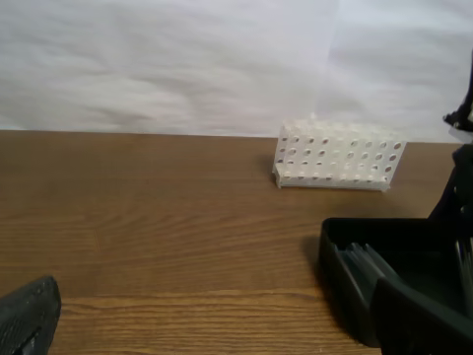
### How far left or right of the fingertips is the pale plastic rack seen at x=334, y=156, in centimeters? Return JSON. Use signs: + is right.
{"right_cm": 17.0}

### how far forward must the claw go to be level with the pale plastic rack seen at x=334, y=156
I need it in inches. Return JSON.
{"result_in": 14.8}

